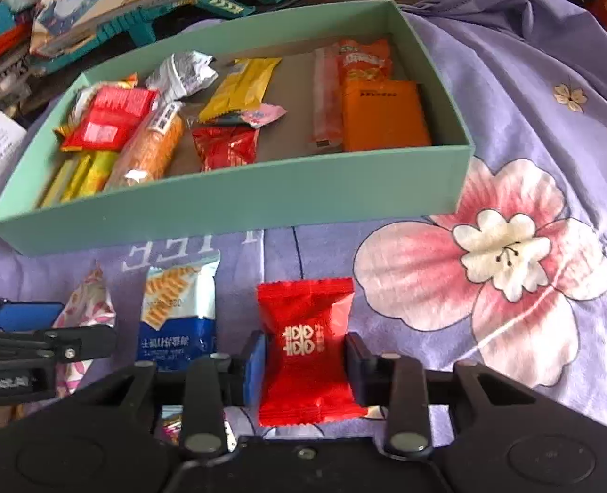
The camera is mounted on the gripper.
Query: Distance of point (287, 165) from the lens? Answer in a sentence.
Result: Point (287, 165) lies at roughly 0.18m from the camera.
Query: Distance of point (359, 7) from the lens? Answer in a sentence.
Result: Measured from the camera, point (359, 7) is 0.29m away.
Query: Estimate the true distance between point (414, 256) and point (287, 165). Answer in a sentence.
Result: The distance of point (414, 256) from point (287, 165) is about 0.09m.
Query: From the camera's point of view, which is nearer: point (249, 182) or point (43, 70)? Answer in a sentence.
Result: In this photo, of point (249, 182) and point (43, 70), the one closer to the camera is point (249, 182).
Query: in the picture how much farther away point (281, 217) is than point (450, 290)
Answer in a sentence.
Result: The extra depth of point (281, 217) over point (450, 290) is 0.03m.
Query: Estimate how far from the lens point (414, 256) is. Answer in a sentence.
Result: In camera coordinates, point (414, 256) has a depth of 0.20m.
